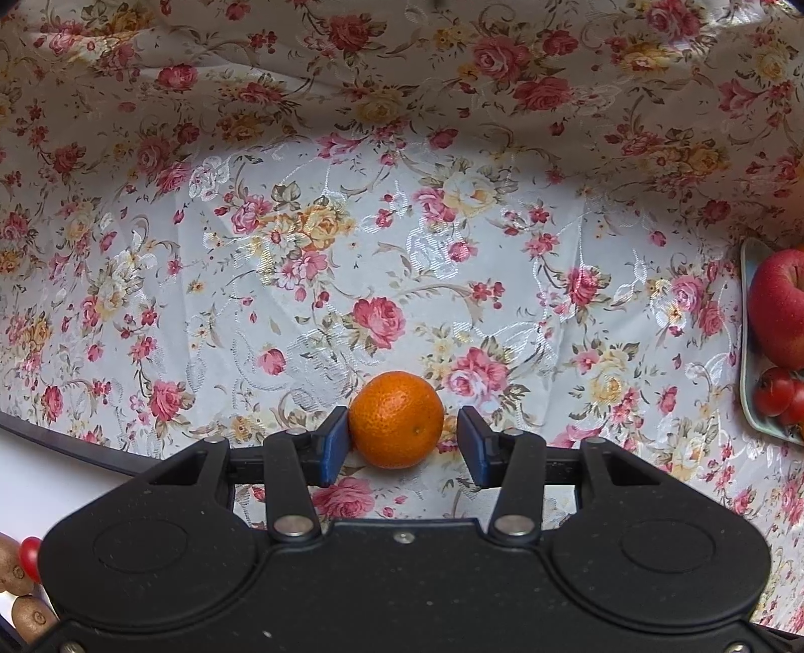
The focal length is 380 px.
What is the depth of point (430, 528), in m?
0.060
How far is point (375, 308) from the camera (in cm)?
17.8
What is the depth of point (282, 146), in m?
0.200
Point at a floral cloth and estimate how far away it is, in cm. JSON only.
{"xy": [255, 207], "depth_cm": 19.0}
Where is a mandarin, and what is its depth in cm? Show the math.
Location: (397, 413)
Endpoints: (362, 454), (431, 385)
Size in pixels = √((431 − 362)² + (454 − 385)²) = 98 px
Physical size ≈ 3.9 cm
Distance = focal length × physical size ÷ size in pixels = 380 × 3.9 ÷ 98 = 15.1 cm
